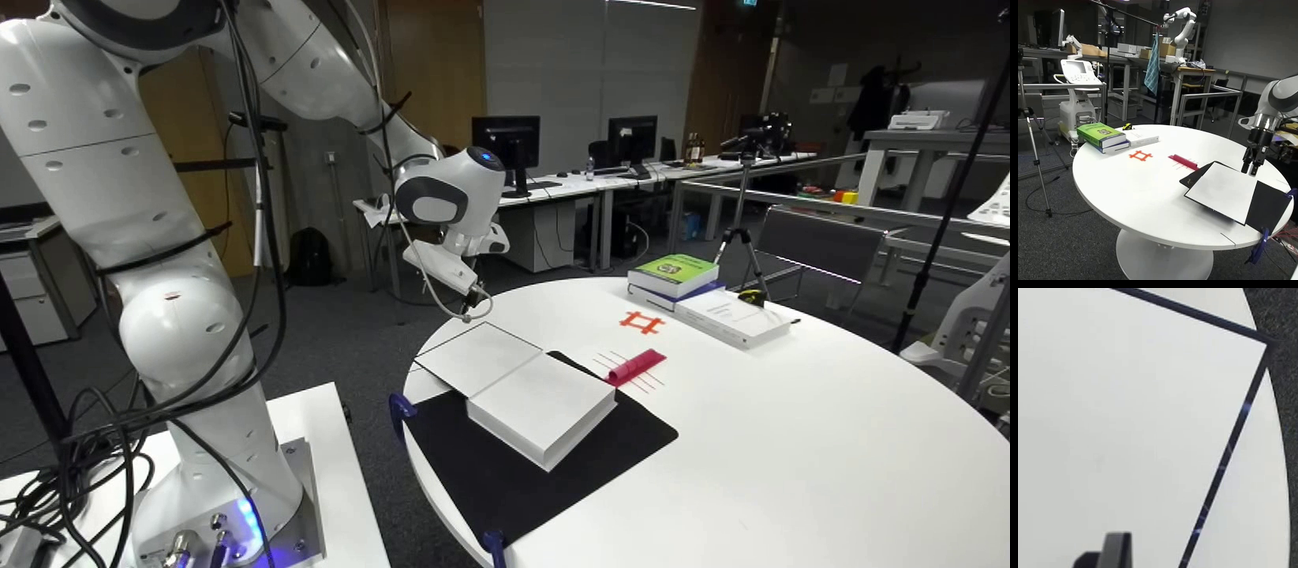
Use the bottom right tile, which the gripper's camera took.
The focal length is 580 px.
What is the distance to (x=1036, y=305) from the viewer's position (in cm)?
27.5

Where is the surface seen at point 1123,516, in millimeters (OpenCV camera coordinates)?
(-22, 58, 380)

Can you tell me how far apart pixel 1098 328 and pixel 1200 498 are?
143mm

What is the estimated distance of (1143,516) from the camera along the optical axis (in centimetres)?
38.6

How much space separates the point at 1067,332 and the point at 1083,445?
0.228 ft

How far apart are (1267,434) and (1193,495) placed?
6.6cm

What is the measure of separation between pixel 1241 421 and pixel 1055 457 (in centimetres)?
12.6

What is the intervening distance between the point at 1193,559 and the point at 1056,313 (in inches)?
8.38

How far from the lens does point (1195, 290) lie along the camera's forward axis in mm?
339

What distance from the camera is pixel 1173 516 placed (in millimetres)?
396

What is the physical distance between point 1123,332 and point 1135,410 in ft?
0.16

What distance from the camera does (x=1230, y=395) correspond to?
1.234 ft

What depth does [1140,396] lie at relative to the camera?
34.9cm

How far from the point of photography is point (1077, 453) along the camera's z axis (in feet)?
1.14

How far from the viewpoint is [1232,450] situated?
395mm

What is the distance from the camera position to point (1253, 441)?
39.9 cm

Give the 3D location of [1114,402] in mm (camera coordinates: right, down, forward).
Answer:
(-25, -14, 342)

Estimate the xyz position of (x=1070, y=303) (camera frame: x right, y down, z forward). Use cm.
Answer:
(-4.3, -6.0, 29.4)
